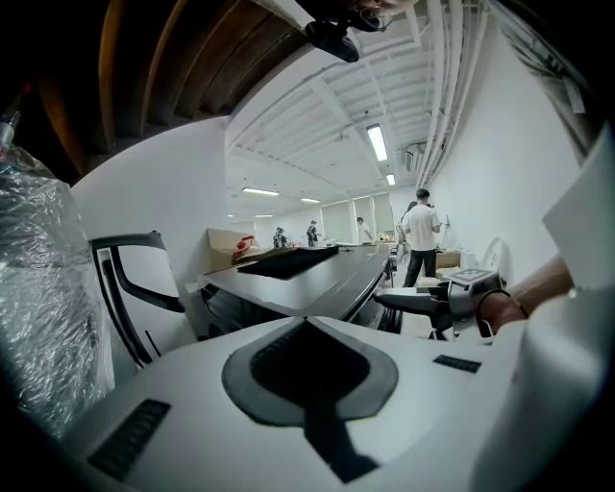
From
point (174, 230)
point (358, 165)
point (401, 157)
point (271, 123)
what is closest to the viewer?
point (174, 230)

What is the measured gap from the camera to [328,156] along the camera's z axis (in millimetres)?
2865

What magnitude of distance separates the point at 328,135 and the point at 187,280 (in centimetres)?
281.1

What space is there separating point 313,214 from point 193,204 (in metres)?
4.039

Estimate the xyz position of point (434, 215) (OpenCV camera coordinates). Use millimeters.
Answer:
(1724, -431, 1554)

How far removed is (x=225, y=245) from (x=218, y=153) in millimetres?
1037

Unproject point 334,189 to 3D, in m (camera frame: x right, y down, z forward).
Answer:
(0.903, -1.812, 4.310)

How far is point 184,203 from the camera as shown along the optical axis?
1040 millimetres

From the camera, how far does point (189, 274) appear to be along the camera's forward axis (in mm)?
1078

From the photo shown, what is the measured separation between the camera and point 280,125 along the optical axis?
1752 millimetres

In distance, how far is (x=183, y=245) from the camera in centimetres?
104.4

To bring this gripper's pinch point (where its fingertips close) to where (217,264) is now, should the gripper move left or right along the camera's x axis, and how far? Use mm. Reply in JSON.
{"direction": "left", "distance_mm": 674}

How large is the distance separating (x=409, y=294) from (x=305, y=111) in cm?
234.1

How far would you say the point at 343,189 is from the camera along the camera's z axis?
4300mm

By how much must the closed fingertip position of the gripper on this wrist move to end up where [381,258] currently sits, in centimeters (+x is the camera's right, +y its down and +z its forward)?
(20.5, -2.5, 27.6)

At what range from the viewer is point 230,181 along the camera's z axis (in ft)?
10.488

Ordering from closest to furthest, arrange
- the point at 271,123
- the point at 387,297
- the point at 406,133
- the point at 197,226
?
the point at 387,297 → the point at 197,226 → the point at 271,123 → the point at 406,133

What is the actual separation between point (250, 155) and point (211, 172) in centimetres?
131.9

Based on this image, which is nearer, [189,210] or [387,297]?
[387,297]

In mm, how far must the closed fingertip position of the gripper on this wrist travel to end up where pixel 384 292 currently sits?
120

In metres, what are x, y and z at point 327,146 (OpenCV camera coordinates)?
(0.415, -1.974, 2.486)

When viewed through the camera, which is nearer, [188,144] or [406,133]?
[188,144]

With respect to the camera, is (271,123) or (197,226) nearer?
(197,226)

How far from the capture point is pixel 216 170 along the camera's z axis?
1.299 metres

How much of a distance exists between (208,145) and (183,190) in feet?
1.915

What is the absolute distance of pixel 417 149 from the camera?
2275mm

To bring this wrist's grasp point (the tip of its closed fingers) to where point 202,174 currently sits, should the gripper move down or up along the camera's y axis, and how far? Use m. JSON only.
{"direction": "up", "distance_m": 0.775}
